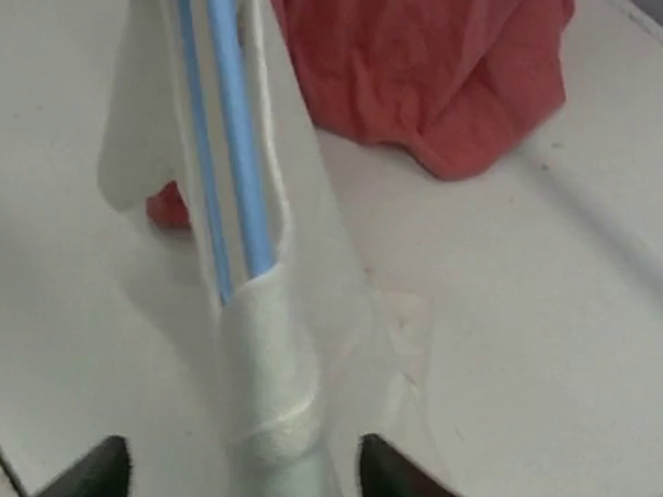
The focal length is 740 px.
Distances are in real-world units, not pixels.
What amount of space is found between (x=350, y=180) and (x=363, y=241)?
0.189ft

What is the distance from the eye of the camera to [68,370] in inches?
20.47

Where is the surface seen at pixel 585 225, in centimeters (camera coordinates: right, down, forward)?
(20.7, -1.7, 63.5)

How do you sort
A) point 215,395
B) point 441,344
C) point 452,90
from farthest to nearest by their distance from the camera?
1. point 452,90
2. point 441,344
3. point 215,395

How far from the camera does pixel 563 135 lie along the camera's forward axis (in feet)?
2.229

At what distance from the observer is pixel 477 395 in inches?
21.61

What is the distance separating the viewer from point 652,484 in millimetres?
529

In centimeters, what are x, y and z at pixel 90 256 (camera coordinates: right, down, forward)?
(-19.1, 0.6, 56.9)

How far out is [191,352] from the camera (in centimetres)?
53.8

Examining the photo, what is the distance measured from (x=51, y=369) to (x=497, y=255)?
1.182 feet

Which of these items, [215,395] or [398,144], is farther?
[398,144]

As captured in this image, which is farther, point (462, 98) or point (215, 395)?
point (462, 98)

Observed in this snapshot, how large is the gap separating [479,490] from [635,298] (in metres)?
0.209

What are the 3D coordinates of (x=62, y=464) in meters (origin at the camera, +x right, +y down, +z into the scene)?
(-0.188, 0.150, 0.485)

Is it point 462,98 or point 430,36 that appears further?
point 462,98

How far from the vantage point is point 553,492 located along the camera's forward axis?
51.9 centimetres

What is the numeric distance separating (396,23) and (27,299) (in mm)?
352

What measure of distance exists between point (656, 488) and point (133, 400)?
14.91 inches

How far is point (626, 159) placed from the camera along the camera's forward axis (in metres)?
0.673

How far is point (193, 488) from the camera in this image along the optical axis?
0.488 m

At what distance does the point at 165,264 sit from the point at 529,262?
0.291 meters

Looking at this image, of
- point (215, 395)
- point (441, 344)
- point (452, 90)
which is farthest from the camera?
point (452, 90)

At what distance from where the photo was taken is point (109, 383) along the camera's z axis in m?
0.519
